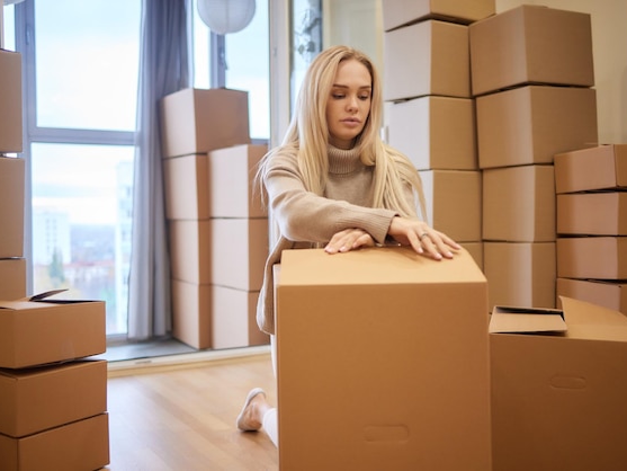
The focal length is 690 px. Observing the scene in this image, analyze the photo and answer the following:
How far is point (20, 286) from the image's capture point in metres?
1.90

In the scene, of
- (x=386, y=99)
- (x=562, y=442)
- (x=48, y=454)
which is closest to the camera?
(x=562, y=442)

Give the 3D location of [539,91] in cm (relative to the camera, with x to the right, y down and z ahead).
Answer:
(75, -47, 229)

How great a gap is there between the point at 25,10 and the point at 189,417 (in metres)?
2.29

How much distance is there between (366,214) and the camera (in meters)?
1.22

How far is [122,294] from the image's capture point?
12.4ft

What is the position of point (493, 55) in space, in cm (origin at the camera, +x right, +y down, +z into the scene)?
(62, -62, 241)

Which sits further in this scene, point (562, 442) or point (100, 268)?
point (100, 268)

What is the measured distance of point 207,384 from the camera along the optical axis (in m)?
2.62

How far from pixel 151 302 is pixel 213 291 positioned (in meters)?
0.42

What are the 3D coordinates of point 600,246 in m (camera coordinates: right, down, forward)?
(0.89, 0.03, 2.16)

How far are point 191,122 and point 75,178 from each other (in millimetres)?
728

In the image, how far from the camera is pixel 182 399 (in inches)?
94.9

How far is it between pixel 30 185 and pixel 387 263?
287cm

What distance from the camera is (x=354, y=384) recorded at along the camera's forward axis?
3.20ft

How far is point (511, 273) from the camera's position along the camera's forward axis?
2389 mm

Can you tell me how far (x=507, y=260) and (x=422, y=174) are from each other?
420 mm

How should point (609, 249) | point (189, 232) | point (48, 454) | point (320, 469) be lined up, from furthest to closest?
point (189, 232) → point (609, 249) → point (48, 454) → point (320, 469)

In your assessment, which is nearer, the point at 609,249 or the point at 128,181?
the point at 609,249

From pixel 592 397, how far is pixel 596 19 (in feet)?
6.34

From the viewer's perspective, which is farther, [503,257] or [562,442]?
[503,257]

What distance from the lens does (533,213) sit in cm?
230

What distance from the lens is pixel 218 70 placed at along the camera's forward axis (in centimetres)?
385
